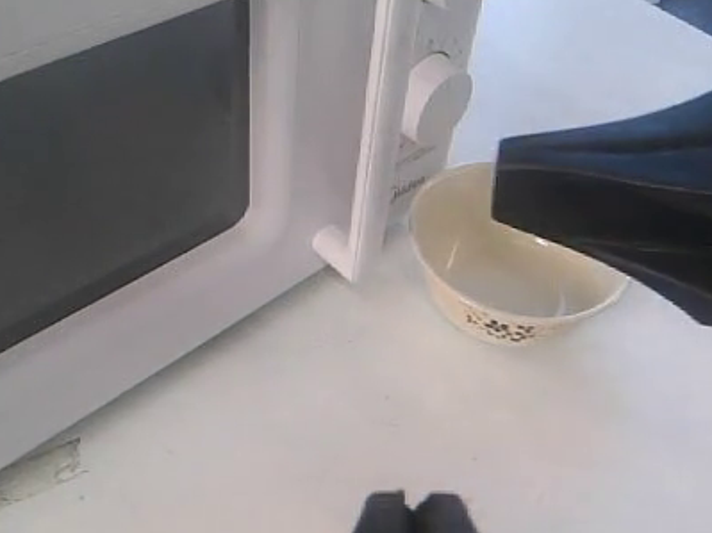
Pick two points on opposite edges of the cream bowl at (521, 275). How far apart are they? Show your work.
Actual size ≈ 11.2 cm
Opposite edges: (417, 198), (569, 327)
Size in pixels = √((569 - 417)² + (327 - 198)²) = 199 px
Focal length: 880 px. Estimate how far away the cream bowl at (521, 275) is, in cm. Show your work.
Depth = focal length × actual size / size in pixels = 880 × 11.2 / 199 = 49.5 cm
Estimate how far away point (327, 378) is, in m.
0.467
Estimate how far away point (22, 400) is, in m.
0.353
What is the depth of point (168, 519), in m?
0.399
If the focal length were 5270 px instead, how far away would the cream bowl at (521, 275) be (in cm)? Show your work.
Depth = focal length × actual size / size in pixels = 5270 × 11.2 / 199 = 296.6 cm
